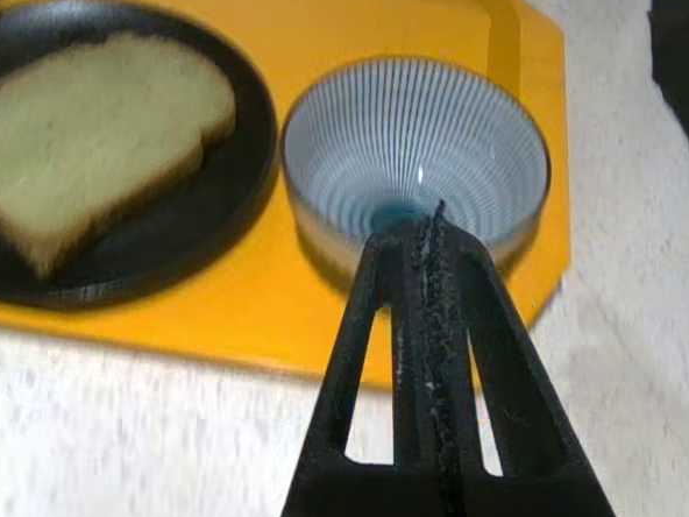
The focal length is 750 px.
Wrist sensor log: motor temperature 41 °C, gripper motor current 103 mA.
Prompt: i need the depth for the spot at pixel (x=111, y=4)
Response: The spot at pixel (x=111, y=4) sits about 17.0 inches away.

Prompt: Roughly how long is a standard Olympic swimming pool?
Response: A standard Olympic swimming pool is 50 metres long.

Prompt: How far into the scene is the spot at pixel (x=113, y=215), counting from the camera?
Response: Around 13.5 inches.

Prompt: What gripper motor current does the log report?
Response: The log reports a gripper motor current of 103 mA.

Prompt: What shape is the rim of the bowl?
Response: Round

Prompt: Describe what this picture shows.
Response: A black robot gripper reaches toward a striped bowl on a tray, next to a slice of bread on a black plate.

Prompt: Which is nearest the camera out of the striped bowl near (x=405, y=115) and the spot at pixel (x=150, y=447)?
Response: The nearer one is the spot at pixel (x=150, y=447).

Prompt: How far does the camera sit from the spot at pixel (x=533, y=157)?
Response: 12.8 inches or so.

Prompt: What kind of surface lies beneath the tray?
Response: A pale, speckled surface

